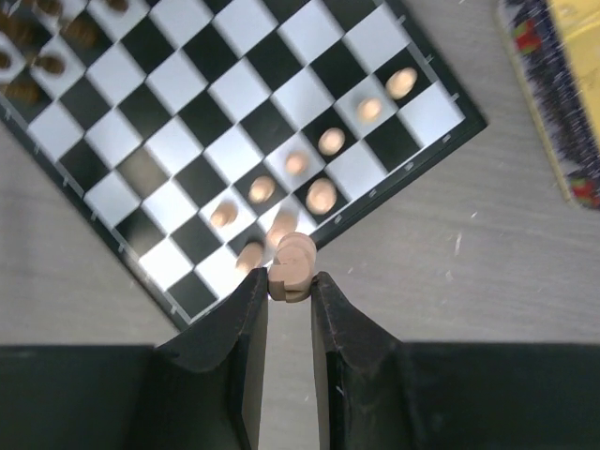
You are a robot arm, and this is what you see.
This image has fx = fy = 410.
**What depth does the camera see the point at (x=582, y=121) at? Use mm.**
The camera is 245 millimetres from the point at (x=582, y=121).

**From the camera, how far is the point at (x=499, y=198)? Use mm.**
The point at (x=499, y=198) sits about 306 millimetres away.

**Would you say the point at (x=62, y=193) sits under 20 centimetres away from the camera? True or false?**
False

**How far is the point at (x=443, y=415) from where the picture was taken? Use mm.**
Close to 35 millimetres.

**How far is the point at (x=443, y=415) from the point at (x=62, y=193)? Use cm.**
Just about 33.7 centimetres.

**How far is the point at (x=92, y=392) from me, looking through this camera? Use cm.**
3.4 centimetres.

